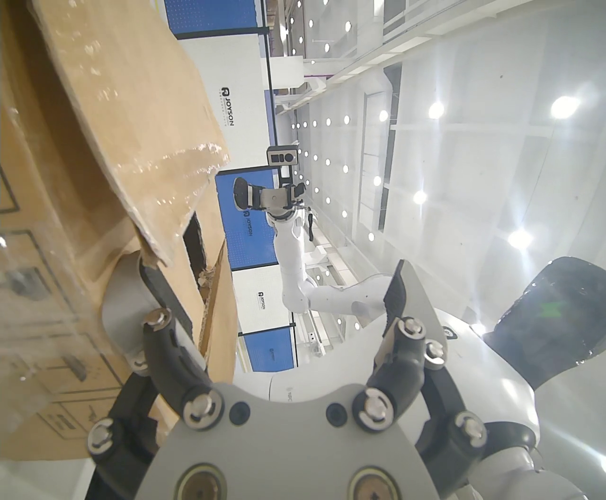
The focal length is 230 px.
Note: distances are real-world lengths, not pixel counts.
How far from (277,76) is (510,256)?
6.405 m

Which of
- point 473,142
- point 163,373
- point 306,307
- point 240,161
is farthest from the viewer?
point 473,142

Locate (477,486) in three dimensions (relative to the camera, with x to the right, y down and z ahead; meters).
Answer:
(0.262, 0.323, 0.273)

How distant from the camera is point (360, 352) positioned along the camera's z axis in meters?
0.438

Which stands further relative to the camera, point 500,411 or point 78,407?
point 500,411

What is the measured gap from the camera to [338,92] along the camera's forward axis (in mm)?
6470

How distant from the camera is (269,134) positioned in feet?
8.884

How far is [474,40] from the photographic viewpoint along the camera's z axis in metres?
3.589

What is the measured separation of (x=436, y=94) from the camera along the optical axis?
439.1cm

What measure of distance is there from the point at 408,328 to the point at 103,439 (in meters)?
0.105

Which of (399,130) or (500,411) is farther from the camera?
(399,130)

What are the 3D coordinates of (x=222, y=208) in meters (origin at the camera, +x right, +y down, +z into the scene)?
(-0.896, -0.612, 3.021)

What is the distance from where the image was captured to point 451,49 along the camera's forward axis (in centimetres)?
392.8

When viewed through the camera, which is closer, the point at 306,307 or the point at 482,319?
the point at 306,307

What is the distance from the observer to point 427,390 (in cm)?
7.8

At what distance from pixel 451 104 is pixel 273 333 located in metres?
5.504

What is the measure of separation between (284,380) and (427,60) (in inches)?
253.54

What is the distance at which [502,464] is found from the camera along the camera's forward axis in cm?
26.8

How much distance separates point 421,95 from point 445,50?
0.854 metres

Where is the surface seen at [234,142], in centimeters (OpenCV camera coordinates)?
(-66.1, -133.7, 268.5)

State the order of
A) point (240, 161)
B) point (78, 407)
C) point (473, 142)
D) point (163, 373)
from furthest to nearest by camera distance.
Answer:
point (473, 142) > point (240, 161) > point (78, 407) > point (163, 373)

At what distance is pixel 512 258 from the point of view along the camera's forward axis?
4018mm

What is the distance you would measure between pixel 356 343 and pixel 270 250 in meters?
2.941
